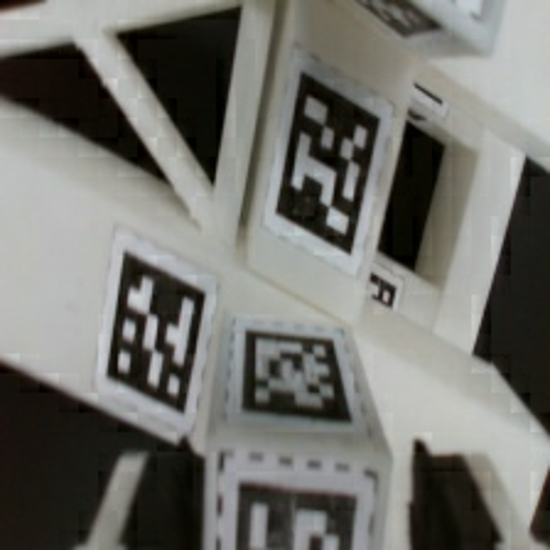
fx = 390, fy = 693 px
Is point (254, 379) further away from the camera than point (357, 232)? Reply YES or NO.
Answer:
NO
I need to know if point (28, 325) is closer than 6 cm to the camera. Reply YES or NO.
Answer:
NO
please estimate depth for point (288, 337)
Measure in centimetres. Tell me briefly.
Answer:
Along the camera's viewing axis, point (288, 337) is 8.2 cm out.
